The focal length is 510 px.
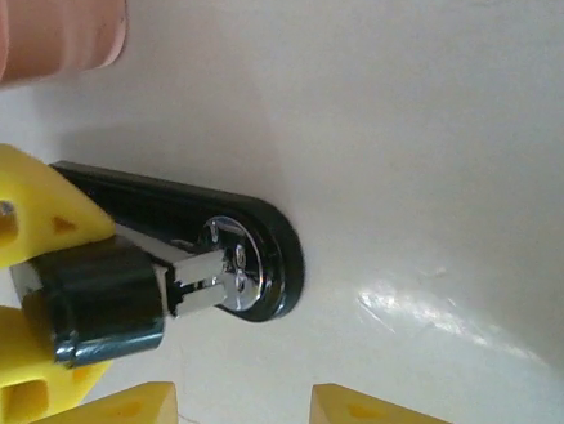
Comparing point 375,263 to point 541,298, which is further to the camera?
point 375,263

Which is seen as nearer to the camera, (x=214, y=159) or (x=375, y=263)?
(x=375, y=263)

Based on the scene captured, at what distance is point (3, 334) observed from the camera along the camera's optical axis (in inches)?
4.90

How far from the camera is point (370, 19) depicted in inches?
4.46

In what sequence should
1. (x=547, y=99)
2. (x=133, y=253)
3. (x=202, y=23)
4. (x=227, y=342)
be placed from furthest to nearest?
(x=227, y=342), (x=202, y=23), (x=133, y=253), (x=547, y=99)

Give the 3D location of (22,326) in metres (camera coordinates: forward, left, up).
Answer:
(0.129, 0.070, -0.031)

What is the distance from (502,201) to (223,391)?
12.0 centimetres

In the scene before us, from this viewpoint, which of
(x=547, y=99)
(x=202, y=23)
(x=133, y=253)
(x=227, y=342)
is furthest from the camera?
(x=227, y=342)

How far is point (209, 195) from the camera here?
0.152 meters

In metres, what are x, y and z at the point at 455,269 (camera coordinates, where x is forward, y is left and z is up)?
(0.111, -0.037, -0.012)

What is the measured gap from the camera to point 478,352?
11.0cm

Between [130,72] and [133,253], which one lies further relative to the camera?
[130,72]

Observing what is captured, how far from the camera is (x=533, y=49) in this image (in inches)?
3.67

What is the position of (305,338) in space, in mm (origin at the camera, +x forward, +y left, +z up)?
(145, -7, -36)

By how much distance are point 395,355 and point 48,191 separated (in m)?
0.091

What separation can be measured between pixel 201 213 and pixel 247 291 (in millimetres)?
27

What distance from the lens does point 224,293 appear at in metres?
0.141

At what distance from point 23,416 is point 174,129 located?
0.097 metres

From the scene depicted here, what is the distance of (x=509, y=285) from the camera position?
0.103m

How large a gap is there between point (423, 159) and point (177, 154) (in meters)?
0.089

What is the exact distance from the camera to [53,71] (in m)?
0.165

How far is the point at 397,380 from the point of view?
12.6 centimetres

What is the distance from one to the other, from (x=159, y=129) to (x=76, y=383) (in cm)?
9.0
